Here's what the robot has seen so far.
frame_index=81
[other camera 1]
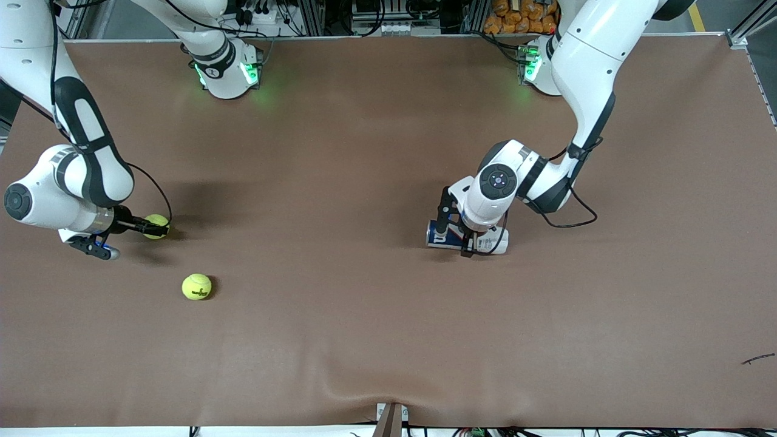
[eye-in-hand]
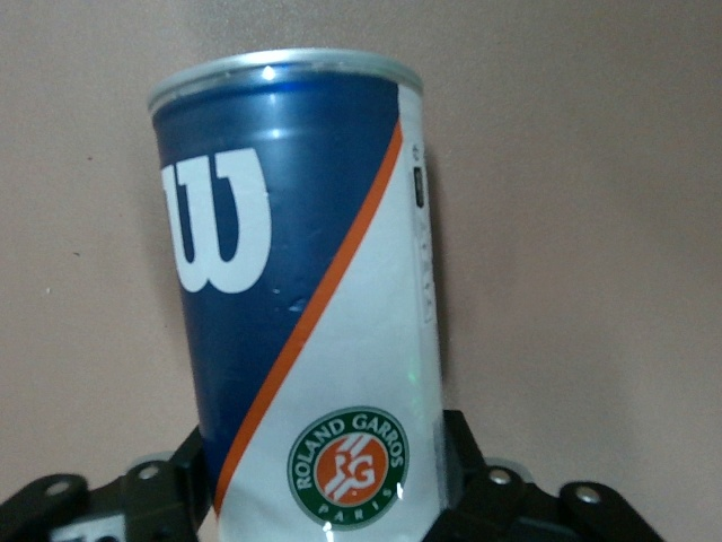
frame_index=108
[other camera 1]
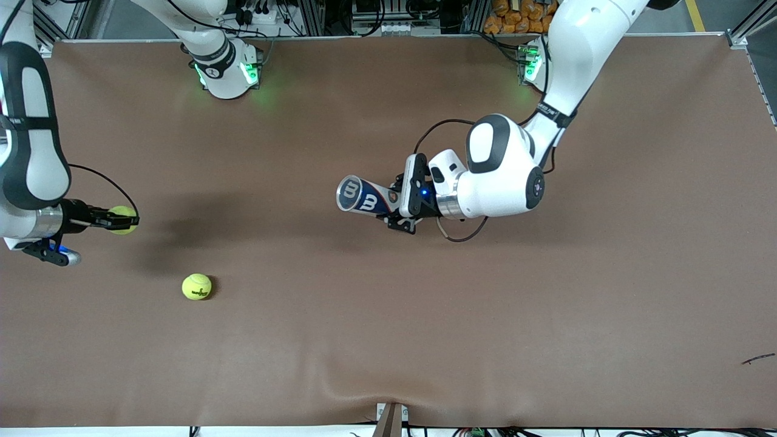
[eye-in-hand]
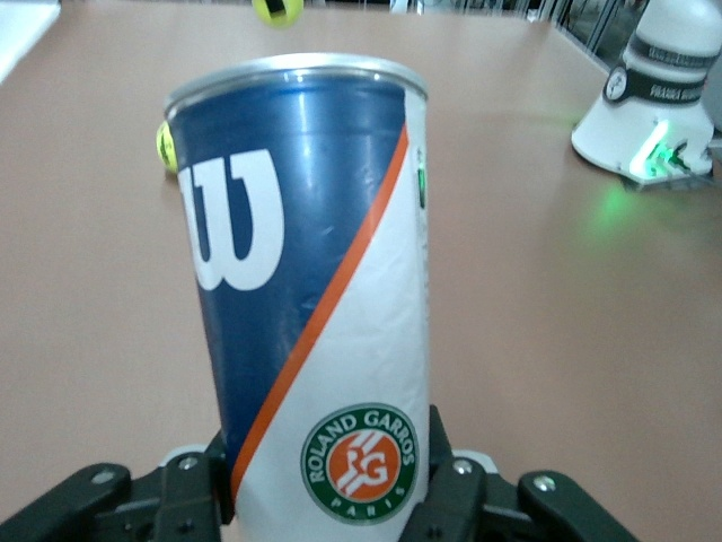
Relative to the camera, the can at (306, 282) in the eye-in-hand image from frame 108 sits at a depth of 9.8cm.
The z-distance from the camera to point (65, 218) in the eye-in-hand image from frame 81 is 16.8cm.
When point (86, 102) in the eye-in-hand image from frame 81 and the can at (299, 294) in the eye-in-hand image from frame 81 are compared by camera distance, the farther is point (86, 102) in the eye-in-hand image from frame 81.
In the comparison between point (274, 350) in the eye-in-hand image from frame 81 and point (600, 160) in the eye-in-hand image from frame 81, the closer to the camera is point (274, 350) in the eye-in-hand image from frame 81.
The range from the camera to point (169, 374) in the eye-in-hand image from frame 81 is 17.7cm.
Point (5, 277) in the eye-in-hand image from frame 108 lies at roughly 46.5cm from the camera.
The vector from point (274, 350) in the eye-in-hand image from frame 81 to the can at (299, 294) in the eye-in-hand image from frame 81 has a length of 1.5cm.
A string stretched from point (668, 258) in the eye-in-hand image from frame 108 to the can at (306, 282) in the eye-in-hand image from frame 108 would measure 62.9cm.
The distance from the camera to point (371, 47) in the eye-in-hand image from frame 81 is 15.7cm.
